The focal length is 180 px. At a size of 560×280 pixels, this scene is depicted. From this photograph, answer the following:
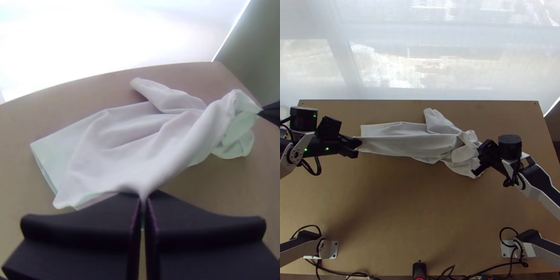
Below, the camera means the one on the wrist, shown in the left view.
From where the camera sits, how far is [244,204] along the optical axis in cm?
38.7

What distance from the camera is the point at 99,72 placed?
30.31 inches

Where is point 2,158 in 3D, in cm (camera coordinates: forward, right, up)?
(29.5, -29.1, -3.6)

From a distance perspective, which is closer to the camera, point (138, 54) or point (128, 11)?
point (128, 11)

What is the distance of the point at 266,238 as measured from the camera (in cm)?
34.6

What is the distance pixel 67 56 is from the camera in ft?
2.01

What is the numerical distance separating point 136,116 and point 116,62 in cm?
46.8

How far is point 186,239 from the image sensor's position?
1.49 inches

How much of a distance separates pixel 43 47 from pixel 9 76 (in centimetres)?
17.4

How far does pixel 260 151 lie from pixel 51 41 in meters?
0.83

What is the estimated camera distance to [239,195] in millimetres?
398

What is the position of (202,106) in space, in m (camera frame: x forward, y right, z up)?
(0.484, 0.178, 0.098)

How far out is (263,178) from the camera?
1.483 feet

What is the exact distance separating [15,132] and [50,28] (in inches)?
15.42

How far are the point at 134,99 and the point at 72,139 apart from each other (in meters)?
0.20

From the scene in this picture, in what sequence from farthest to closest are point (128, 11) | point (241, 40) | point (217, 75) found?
point (241, 40) > point (217, 75) > point (128, 11)

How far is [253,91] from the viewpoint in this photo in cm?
170.6

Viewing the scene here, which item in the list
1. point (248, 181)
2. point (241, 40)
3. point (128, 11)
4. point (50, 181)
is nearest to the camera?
point (50, 181)

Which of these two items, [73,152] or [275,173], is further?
[275,173]

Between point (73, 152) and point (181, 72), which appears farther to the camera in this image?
point (181, 72)

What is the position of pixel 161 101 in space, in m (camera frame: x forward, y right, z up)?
(0.448, 0.055, 0.099)

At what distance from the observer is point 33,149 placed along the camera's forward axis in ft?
1.07

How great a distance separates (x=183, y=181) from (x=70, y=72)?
0.62 meters
